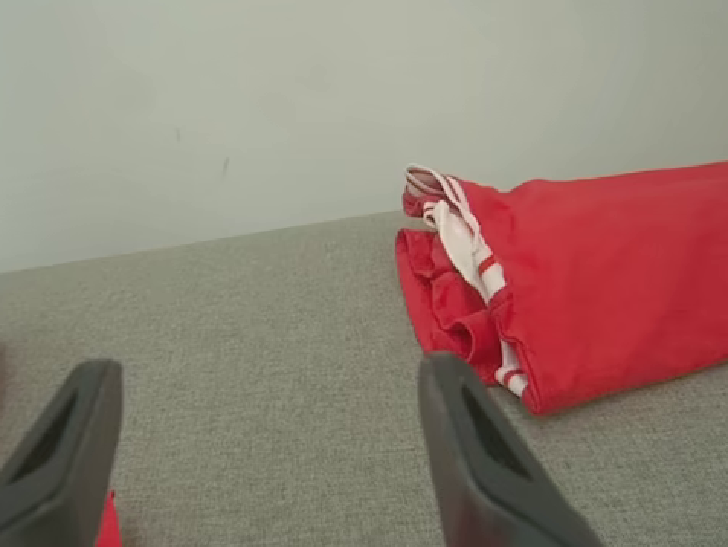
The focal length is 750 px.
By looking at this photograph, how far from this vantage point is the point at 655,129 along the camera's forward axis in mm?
603

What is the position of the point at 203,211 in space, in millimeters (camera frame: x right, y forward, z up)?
(-134, 621, 51)

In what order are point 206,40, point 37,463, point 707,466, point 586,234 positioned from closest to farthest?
point 37,463, point 707,466, point 586,234, point 206,40

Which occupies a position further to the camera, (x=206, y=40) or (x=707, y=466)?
(x=206, y=40)

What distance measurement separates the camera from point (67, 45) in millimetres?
557

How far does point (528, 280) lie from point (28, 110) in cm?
44.9

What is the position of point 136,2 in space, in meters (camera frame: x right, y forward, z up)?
(-0.167, 0.545, 0.199)

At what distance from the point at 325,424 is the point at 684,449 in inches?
4.93

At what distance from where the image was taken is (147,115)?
22.96 inches

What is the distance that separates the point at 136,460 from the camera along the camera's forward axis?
28.2 cm

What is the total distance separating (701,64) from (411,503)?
464 millimetres

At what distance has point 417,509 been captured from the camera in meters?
0.249

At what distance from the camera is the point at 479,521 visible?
8.5 centimetres

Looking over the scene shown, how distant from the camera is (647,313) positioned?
11.48 inches

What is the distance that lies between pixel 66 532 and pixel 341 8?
1.717 feet

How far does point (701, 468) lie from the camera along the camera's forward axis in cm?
25.4

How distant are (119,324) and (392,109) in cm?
30.0

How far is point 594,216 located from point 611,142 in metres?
0.280

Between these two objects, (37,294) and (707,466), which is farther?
(37,294)

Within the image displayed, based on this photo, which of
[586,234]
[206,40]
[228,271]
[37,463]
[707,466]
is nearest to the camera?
[37,463]

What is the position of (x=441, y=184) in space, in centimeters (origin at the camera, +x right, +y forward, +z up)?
(3.8, 38.1, 4.4)

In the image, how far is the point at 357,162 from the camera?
1.994 feet

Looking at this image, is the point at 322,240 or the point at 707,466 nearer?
the point at 707,466
